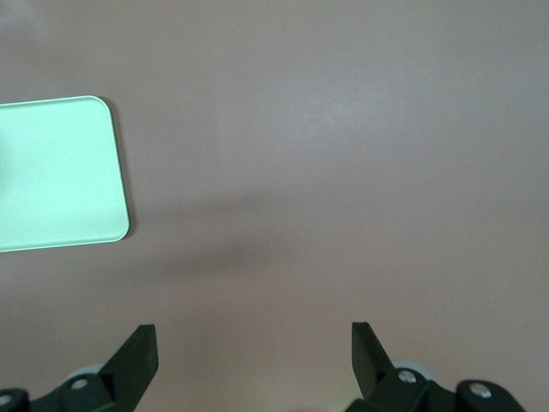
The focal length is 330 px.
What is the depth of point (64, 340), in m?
0.66
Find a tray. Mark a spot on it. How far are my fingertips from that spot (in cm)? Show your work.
Where the fingertips would meet: at (254, 328), depth ≈ 16.4 cm
Tray: at (62, 188), depth ≈ 61.0 cm
Forward = object depth - fingertip depth = 61.0 - 16.4 = 44.6 cm
Right of the fingertips ≈ -38.7 cm
Down from the fingertips ≈ -9.5 cm
Straight-line distance = √(forward² + right² + down²) = √(44.6² + (-38.7)² + (-9.5)²) = 59.8 cm
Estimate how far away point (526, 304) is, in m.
0.64
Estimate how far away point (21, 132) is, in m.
0.59
